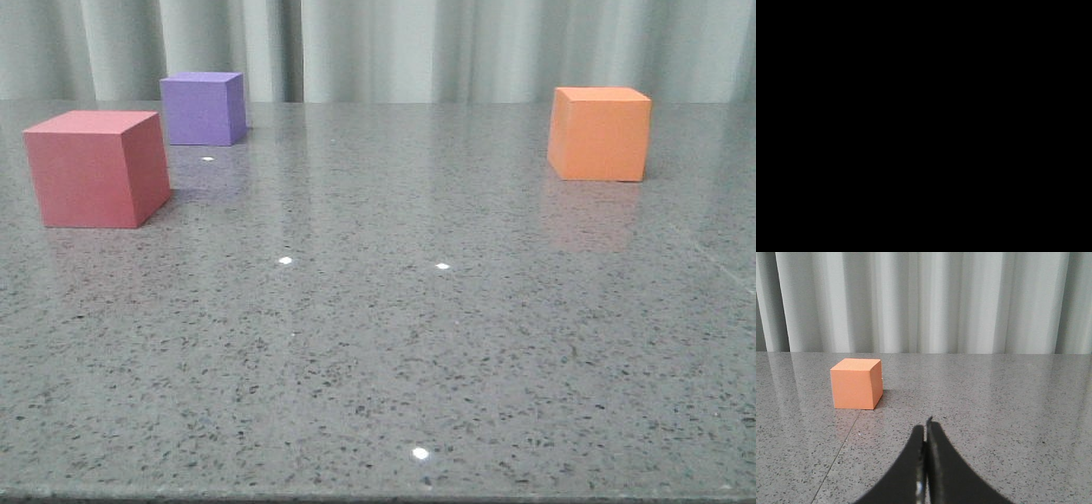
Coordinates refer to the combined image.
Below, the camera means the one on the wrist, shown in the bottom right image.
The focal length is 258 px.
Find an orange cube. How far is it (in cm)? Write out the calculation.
Position in the image: (856, 383)
Opposite edges: (831, 383), (883, 383)
Apparent size = 883 - 831 = 52 px
Physical size ~ 8.2 cm
Distance from the camera = focal length * physical size / apparent size = 258 * 8.2 / 52 = 40.7 cm
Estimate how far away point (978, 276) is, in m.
0.65
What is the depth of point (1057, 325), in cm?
68.9
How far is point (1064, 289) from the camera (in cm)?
67.2
